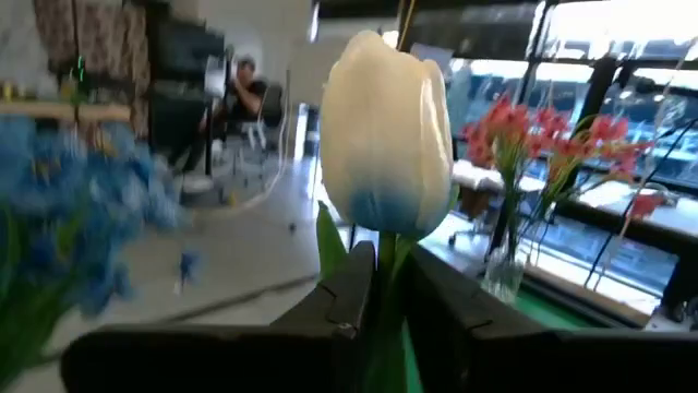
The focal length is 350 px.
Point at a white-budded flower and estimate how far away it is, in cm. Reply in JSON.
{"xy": [386, 156], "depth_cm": 8.6}
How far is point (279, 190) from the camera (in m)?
3.863
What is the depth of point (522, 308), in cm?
66.4
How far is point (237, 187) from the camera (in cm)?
361.4
